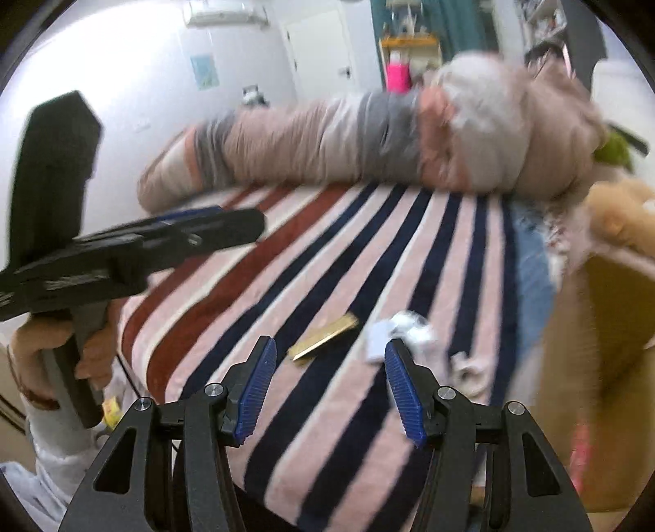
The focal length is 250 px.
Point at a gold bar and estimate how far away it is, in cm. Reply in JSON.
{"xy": [348, 322], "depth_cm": 29.6}
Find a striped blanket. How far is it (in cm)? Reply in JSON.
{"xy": [328, 458], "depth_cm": 19.3}
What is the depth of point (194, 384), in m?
0.274
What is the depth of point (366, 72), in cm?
220.5
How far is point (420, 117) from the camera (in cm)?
44.1
